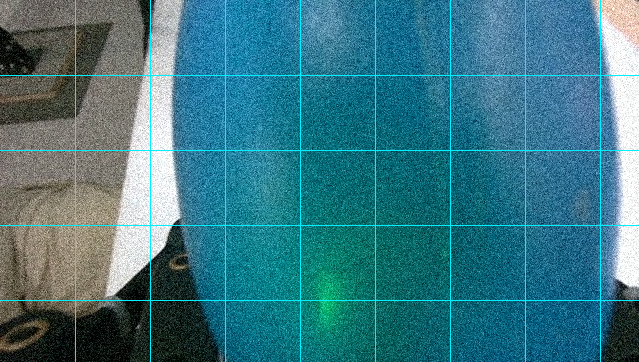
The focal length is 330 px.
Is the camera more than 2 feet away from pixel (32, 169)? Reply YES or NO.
YES
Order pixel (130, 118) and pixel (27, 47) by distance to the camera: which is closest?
Pixel (130, 118)
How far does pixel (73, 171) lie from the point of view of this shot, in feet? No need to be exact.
4 feet
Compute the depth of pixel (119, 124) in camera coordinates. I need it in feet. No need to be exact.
4 feet
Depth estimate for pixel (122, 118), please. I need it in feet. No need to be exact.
4 feet
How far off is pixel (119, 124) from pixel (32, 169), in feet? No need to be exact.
1 foot
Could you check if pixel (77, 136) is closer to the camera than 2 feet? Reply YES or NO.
NO
